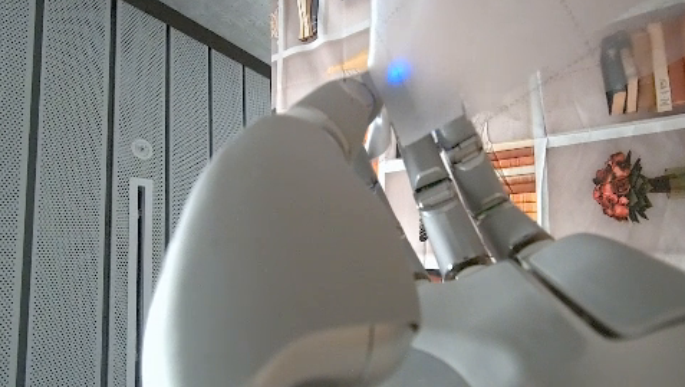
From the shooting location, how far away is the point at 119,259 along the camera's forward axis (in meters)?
1.14

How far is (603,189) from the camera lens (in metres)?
0.47

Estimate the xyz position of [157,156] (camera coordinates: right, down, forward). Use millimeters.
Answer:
(-722, -132, 1296)

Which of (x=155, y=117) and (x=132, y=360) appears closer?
(x=132, y=360)

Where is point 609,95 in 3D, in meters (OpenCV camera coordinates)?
(0.413, -0.138, 0.479)

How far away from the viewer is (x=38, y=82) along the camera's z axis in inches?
40.76

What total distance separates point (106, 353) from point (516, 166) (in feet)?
4.25

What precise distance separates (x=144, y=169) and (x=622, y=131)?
55.40 inches

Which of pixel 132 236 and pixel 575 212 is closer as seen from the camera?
pixel 575 212

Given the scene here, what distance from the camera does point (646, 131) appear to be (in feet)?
1.47

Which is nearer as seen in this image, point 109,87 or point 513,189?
point 513,189

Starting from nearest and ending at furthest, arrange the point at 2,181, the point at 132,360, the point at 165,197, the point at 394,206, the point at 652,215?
the point at 652,215
the point at 394,206
the point at 2,181
the point at 132,360
the point at 165,197

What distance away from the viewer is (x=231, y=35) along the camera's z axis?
5.371ft

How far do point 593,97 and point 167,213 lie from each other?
1.37 meters

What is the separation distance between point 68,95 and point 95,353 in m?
0.76

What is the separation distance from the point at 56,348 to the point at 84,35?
936mm

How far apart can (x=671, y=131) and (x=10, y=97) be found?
5.015 feet

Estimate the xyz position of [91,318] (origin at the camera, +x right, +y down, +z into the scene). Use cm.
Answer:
(-79.6, 36.7, 104.5)

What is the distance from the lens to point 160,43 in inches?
54.37

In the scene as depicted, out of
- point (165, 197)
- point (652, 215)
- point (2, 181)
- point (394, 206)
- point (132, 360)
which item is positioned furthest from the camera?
point (165, 197)

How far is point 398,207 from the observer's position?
0.65 metres

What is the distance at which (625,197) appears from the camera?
0.45m

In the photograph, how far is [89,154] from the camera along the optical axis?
1.11 m
